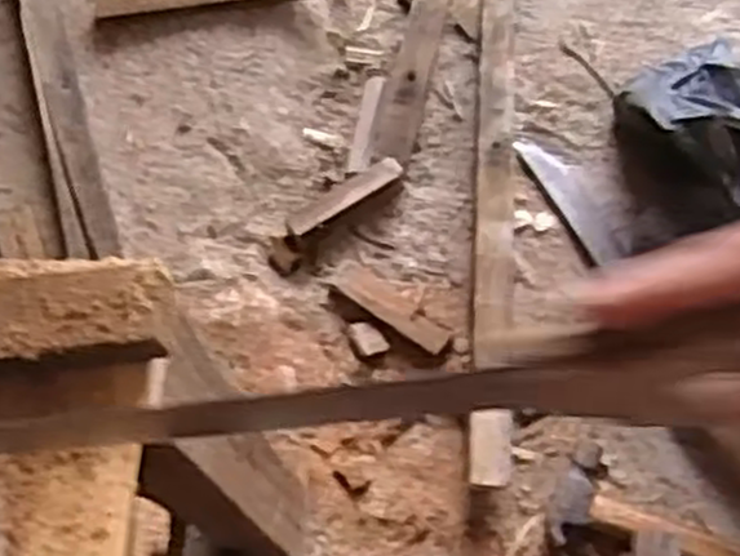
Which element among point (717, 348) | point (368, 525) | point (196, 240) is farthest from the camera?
point (196, 240)

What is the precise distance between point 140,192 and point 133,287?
521mm

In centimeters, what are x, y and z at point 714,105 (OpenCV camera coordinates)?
(27.0, -13.6, 78.2)

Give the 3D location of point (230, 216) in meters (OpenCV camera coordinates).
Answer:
(-0.116, -0.052, 0.870)

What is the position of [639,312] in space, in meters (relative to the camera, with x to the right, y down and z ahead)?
(0.071, 0.009, 0.263)

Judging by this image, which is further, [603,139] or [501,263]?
[603,139]

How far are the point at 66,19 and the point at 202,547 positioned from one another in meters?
0.521

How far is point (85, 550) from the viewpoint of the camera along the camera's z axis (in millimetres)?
356

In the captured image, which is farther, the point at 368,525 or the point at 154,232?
the point at 154,232

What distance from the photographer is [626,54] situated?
0.934 metres

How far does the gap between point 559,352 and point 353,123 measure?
66.8 cm

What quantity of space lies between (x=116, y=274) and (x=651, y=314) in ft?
0.646

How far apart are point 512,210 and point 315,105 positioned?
0.689 feet

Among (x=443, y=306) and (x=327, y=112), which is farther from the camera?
(x=327, y=112)

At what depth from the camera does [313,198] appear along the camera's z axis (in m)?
0.881

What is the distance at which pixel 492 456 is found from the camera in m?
0.754

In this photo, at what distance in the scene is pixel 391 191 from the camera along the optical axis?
87.3 cm

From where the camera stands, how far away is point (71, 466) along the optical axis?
368 mm

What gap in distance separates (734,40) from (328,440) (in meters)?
0.520

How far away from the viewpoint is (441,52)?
0.939m

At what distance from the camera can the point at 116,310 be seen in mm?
365

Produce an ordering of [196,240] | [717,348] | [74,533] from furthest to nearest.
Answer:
[196,240], [74,533], [717,348]

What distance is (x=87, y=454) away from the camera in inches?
14.51
